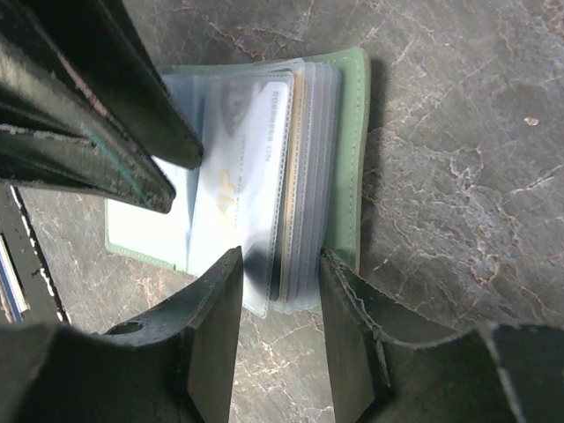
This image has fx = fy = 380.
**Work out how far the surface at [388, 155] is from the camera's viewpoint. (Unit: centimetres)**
14.2

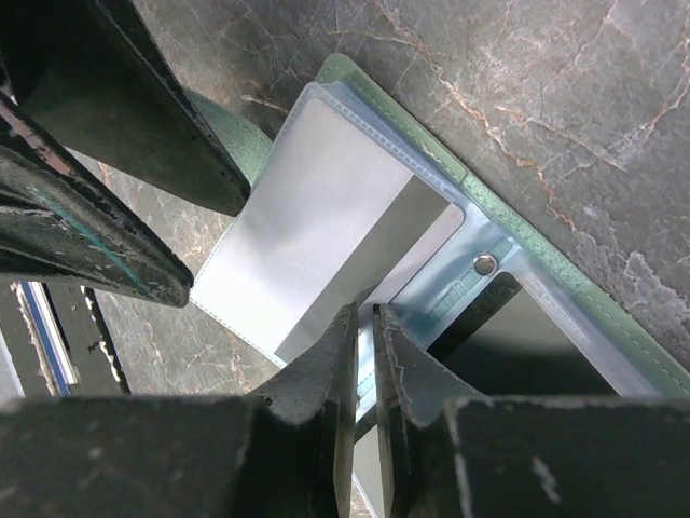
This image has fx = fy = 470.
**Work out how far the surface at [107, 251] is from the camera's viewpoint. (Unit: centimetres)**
11.3

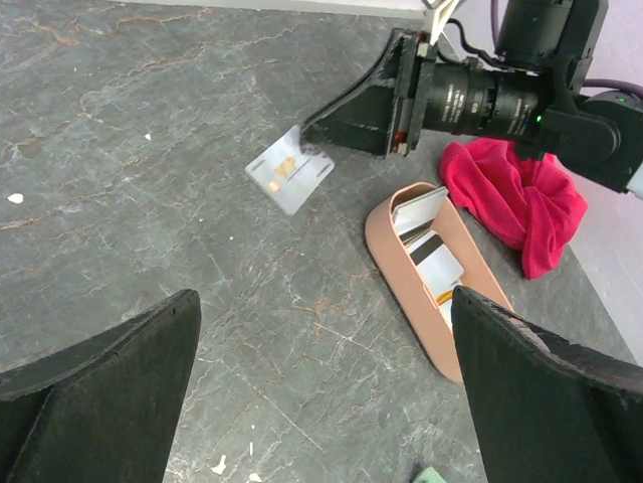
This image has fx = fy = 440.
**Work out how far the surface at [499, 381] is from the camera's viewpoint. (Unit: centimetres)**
10.5

